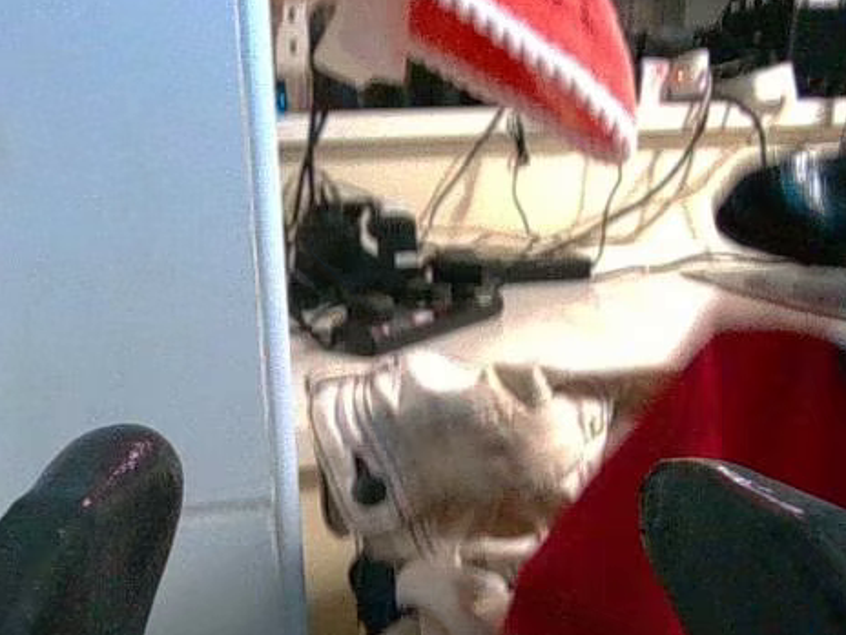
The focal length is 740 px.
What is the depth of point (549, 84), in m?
0.34
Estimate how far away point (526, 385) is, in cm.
34.7
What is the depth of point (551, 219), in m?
0.89
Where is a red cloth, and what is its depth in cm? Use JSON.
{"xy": [522, 33], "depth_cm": 31.7}
